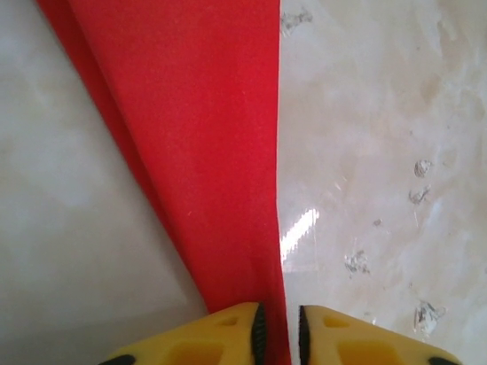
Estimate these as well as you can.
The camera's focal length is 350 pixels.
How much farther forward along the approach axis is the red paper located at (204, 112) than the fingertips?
I'd say 0.018 meters.
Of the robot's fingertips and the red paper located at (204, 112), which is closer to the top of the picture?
The red paper located at (204, 112) is closer to the top edge than the robot's fingertips.
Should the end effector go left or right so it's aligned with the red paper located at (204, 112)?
The answer is left.
